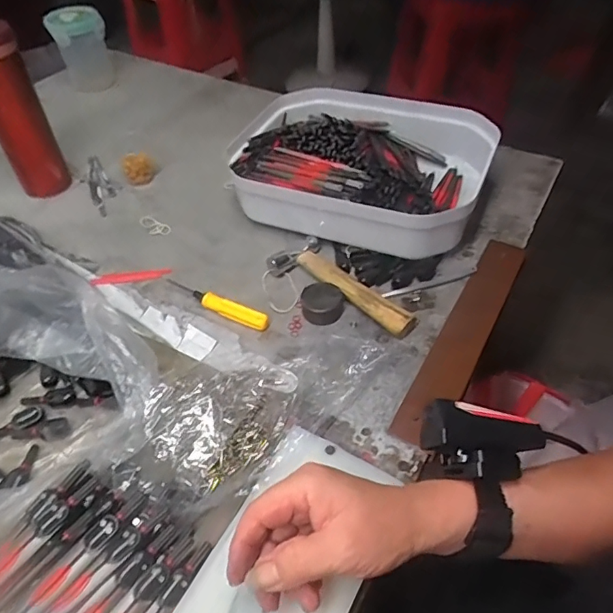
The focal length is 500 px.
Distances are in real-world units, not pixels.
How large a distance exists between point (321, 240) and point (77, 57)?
56.1cm

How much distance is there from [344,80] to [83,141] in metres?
2.02

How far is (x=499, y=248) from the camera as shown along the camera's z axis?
0.53m

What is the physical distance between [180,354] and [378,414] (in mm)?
183

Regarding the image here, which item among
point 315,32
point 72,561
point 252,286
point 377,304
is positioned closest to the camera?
point 72,561

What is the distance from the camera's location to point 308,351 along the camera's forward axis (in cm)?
44.3

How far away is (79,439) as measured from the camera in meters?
0.40

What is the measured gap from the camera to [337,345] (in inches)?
17.49

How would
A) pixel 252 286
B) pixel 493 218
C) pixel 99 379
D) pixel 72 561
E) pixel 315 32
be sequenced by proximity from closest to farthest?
pixel 72 561 < pixel 99 379 < pixel 252 286 < pixel 493 218 < pixel 315 32

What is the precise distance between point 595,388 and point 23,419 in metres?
1.19

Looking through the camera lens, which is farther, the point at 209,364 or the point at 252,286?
the point at 252,286

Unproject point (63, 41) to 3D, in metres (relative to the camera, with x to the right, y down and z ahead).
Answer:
(-0.367, -0.400, 0.760)

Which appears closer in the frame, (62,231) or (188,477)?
(188,477)

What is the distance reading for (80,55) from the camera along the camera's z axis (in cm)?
79.5

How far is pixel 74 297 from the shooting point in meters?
0.42

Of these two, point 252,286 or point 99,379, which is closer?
point 99,379

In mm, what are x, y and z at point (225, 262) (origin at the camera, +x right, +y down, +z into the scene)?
(-86, -47, 540)

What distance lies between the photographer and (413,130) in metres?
0.63

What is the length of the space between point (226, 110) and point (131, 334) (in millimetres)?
473

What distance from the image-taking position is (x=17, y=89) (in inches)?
21.78

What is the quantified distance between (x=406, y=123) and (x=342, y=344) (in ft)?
1.08

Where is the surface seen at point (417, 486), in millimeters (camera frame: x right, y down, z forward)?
(68, 110, 309)

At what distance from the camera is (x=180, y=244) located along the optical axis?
565mm
